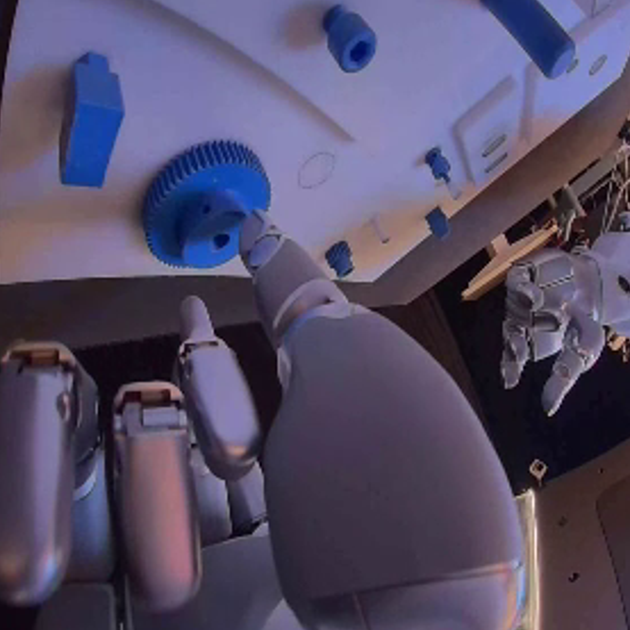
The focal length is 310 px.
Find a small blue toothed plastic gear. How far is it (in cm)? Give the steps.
Position in the image: (205, 203)
Opposite edges: (161, 262), (242, 146)
Apparent size = √((242 − 161)² + (262 − 146)²) = 141 px
Actual size ≈ 5.3 cm
Depth = focal length × actual size ÷ apparent size = 310 × 5.3 ÷ 141 = 11.7 cm
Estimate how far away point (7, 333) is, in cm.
12.9
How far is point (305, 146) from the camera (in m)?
0.133
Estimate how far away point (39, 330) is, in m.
0.145
